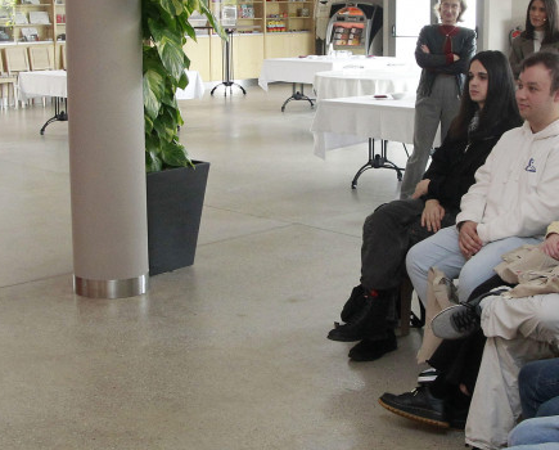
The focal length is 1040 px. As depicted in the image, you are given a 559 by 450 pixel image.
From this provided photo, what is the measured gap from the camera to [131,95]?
4913 millimetres

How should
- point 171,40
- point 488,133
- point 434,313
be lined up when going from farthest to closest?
1. point 171,40
2. point 488,133
3. point 434,313

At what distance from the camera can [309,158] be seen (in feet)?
30.9

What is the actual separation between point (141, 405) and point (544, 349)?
4.81 feet

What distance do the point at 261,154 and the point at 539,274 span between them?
6.62 metres

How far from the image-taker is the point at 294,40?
17.6 meters

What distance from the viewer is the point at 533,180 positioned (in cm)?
373

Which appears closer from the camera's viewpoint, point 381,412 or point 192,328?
point 381,412

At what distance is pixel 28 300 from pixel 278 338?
1.33 m

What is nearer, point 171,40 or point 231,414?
point 231,414

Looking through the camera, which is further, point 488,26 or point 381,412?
point 488,26

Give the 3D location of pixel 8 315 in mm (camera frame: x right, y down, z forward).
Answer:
(-1228, 411, 4745)

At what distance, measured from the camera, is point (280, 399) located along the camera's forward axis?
377 cm

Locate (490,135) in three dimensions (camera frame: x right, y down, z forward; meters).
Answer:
(0.87, -0.37, 4.29)

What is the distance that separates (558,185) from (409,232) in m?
0.76

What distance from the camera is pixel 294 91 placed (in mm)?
13959

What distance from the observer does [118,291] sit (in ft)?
16.5

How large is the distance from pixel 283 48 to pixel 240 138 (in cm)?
688

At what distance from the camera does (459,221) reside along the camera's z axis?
3948mm

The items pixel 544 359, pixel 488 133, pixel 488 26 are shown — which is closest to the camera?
pixel 544 359

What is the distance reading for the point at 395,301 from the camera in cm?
429

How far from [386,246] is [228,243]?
6.84 ft

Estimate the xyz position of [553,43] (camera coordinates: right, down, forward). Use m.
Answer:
(1.77, -1.18, 6.75)
